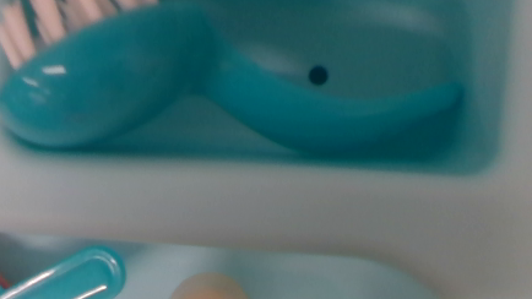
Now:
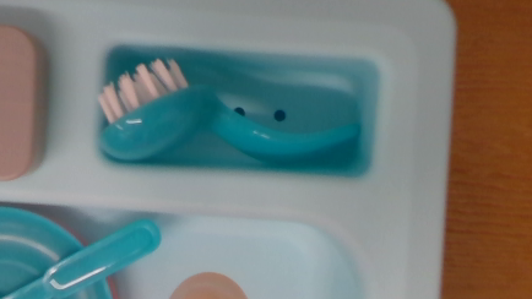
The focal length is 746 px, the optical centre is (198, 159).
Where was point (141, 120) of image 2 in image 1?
[70, 67]
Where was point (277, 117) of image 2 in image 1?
[314, 77]
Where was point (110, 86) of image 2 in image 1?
[15, 4]
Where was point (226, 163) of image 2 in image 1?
[231, 152]
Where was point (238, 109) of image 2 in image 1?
[249, 60]
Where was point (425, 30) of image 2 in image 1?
out of view
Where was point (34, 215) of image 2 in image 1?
out of view
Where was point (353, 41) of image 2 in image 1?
out of view
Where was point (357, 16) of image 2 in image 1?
out of view
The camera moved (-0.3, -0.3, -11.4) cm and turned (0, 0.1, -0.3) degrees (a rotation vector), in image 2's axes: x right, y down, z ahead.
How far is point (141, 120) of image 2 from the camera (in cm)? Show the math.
Same point in image 1: (70, 67)
Lens distortion: small
Corrected for the turn = (70, 67) rotated by (0, -0.1, 0.3) degrees = (69, 66)
Disparity in x = 69 - 141 = -72 px
Pixels from centre = 69 - 198 = -129 px
Depth = (focal length · move right - pixels from centre · move ahead) / disparity = (746 · (-0.3) - (-129) · (-11.4)) / (-72) = (-223.8 - 1470.6) / (-72) = -1694.4 / (-72) = 23.5 cm
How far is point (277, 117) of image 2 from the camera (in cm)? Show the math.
Same point in image 1: (314, 77)
Lens distortion: small
Corrected for the turn = (314, 77) rotated by (0, -0.1, 0.3) degrees = (313, 78)
Disparity in y = 78 - 117 = -39 px
Pixels from centre = 78 - 159 = -81 px
Depth = (focal length · move down - pixels from centre · move ahead) / disparity = (746 · (-0.3) - (-81) · (-11.4)) / (-39) = (-223.8 - 923.4) / (-39) = -1147.2 / (-39) = 29.4 cm
